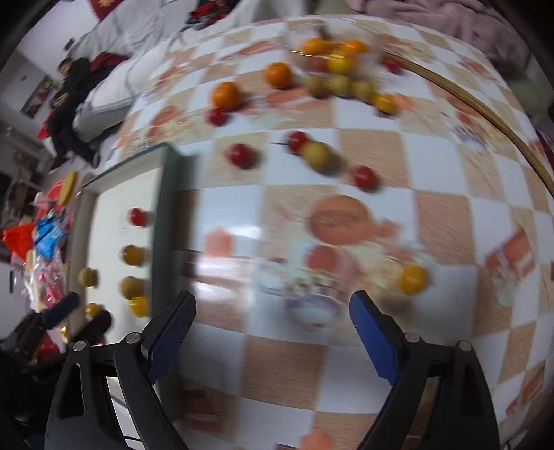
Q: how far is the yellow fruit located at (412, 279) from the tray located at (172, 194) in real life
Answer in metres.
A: 0.221m
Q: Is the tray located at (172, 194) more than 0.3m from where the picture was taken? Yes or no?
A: no
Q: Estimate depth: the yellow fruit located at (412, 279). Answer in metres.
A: 0.120m
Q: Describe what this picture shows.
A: Black gripper fingers reach over a table with a checkered cloth, where small red, orange and olive-colored round fruits are scattered beside a tray holding more of them.
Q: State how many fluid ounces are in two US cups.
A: 16 fluid ounces
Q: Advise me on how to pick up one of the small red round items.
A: Grip it gently so it isn't crushed.
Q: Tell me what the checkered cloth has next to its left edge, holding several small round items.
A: a shallow gray tray
